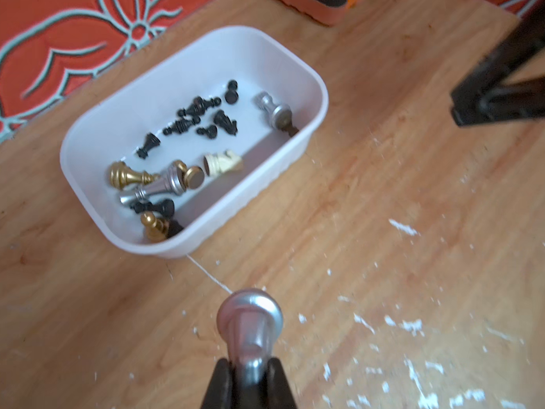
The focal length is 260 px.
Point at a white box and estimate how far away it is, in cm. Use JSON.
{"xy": [238, 53], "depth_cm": 31.3}
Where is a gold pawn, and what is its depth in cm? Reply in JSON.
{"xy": [123, 176], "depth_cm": 28.0}
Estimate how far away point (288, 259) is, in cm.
26.6
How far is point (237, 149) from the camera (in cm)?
31.1
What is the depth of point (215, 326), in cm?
24.5
